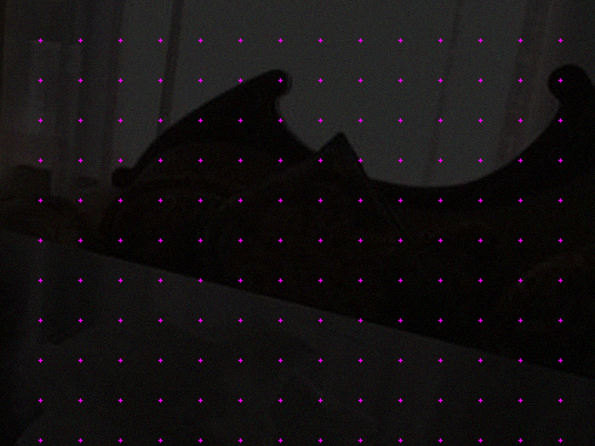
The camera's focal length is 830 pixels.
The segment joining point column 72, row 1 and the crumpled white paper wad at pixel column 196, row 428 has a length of 2.45 m.
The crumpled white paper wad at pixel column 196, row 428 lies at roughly 0.21 m from the camera.
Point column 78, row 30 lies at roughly 2.46 m from the camera.
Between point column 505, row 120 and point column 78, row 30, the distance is 1.26 m.
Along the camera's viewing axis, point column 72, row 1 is 2.46 m out.
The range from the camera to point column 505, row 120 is 2.12 m.
